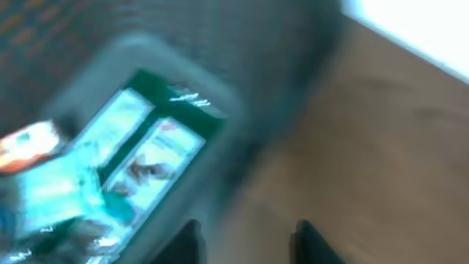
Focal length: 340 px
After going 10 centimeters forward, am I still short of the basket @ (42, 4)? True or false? true
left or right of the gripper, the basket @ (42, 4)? The basket @ (42, 4)? left.
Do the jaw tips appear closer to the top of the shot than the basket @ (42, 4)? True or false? False.
